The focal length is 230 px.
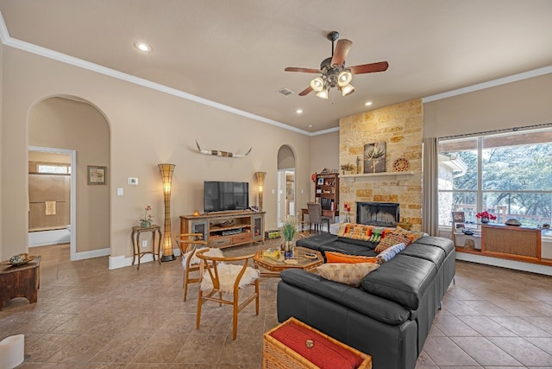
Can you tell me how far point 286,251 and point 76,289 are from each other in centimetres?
288

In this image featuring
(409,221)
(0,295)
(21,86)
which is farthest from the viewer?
(409,221)

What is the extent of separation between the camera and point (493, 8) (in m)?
2.42

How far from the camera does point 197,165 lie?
4922mm

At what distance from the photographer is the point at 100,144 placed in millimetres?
4676

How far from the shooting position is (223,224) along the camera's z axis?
503cm

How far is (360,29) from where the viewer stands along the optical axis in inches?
109

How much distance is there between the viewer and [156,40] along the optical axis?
9.68 ft

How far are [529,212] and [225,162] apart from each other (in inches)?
234

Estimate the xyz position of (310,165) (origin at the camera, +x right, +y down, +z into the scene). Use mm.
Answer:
(1184, -659, 7832)

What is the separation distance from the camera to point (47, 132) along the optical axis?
420 centimetres

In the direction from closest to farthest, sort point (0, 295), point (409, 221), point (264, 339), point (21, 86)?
point (264, 339)
point (0, 295)
point (21, 86)
point (409, 221)

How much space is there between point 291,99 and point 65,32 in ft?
12.1

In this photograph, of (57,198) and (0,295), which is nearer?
(0,295)

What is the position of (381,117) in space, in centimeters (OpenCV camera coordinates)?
(255, -163, 545)

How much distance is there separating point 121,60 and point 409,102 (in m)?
5.56

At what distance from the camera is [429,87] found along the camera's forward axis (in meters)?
4.37

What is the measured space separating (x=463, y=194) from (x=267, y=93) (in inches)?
179

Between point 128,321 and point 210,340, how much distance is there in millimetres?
970

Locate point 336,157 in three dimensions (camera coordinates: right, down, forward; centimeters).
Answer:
(193, -85, 717)

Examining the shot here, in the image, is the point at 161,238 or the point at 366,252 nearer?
the point at 366,252

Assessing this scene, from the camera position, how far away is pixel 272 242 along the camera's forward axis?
571cm

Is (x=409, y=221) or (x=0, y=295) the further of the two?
(x=409, y=221)
